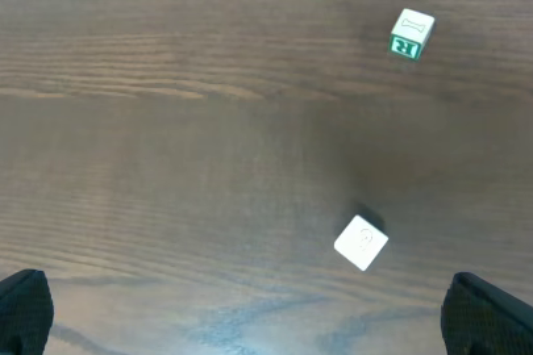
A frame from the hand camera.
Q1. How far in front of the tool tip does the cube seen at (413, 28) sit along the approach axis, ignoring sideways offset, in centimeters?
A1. 32.2

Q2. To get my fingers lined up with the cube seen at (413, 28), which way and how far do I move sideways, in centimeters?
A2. 15.4 right

